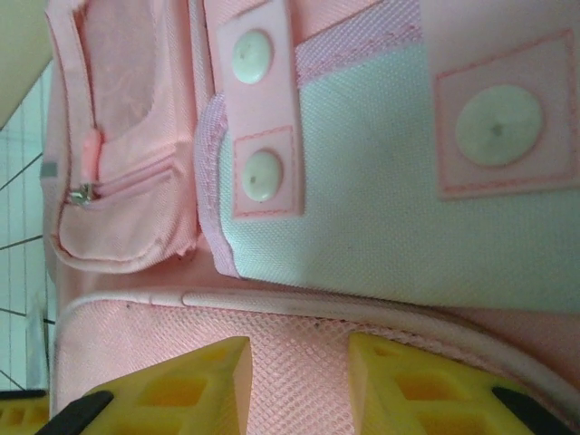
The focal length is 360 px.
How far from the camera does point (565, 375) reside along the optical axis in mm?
73

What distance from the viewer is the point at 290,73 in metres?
0.10

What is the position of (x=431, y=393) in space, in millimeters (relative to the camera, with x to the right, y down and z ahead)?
(28, 34, 71)

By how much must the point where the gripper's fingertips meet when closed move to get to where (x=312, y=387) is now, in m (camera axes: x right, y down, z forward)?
(0.004, 0.012, 0.006)

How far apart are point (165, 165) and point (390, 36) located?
0.322 feet

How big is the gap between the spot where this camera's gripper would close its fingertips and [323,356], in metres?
0.009

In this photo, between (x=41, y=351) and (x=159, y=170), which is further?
(x=41, y=351)

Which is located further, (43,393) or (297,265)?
(43,393)

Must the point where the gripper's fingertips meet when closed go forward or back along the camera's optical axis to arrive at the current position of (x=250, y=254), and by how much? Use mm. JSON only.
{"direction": "forward", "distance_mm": 20}

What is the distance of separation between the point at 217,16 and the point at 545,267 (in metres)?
0.12

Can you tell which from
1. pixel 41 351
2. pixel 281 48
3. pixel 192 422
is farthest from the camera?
pixel 41 351

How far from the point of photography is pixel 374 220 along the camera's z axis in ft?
0.29

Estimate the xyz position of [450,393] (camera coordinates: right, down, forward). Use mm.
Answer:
(30, 32, 65)

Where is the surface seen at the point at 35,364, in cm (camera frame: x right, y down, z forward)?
(-32.0, 18.1, 44.6)

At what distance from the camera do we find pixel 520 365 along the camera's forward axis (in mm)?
71

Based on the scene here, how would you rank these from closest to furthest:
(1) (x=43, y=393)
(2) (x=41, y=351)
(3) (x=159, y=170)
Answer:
(3) (x=159, y=170), (1) (x=43, y=393), (2) (x=41, y=351)

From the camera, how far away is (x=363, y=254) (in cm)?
9.1

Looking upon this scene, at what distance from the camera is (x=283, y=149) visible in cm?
10.4

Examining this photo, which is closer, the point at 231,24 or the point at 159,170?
the point at 231,24

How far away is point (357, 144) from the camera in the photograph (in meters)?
0.09

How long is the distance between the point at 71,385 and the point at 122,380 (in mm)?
150

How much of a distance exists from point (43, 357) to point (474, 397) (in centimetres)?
50.5

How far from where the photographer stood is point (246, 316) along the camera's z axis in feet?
0.36

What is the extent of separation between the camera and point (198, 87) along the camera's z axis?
5.33 inches

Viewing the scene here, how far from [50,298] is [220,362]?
16.80 inches

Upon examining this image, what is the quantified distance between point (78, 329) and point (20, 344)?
446 millimetres

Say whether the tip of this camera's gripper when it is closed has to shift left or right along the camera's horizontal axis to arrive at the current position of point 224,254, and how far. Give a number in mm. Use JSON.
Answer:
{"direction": "left", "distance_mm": 24}
